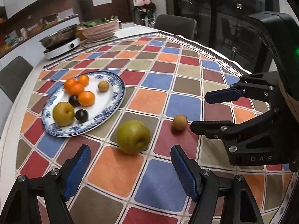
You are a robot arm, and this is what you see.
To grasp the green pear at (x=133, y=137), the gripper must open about 1.9in.
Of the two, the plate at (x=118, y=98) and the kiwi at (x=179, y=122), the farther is the plate.
